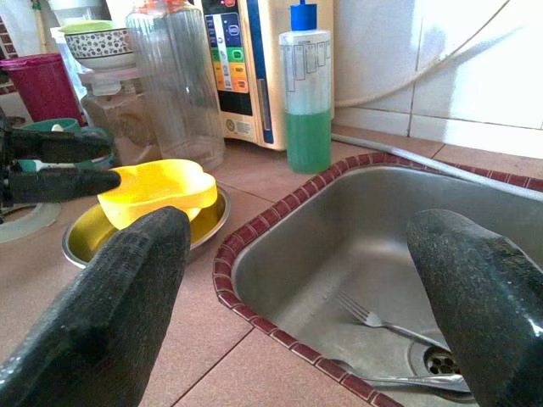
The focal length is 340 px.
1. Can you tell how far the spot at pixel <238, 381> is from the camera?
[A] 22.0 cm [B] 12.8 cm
[A]
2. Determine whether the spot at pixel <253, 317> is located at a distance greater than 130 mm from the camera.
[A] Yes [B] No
[A]
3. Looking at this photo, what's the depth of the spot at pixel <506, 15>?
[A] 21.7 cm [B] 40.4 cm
[B]
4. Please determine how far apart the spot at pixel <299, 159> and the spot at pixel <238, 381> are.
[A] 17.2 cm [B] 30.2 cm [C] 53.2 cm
[B]
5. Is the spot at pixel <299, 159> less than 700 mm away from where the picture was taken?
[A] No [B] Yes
[B]
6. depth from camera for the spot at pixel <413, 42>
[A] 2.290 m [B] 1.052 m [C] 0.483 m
[C]
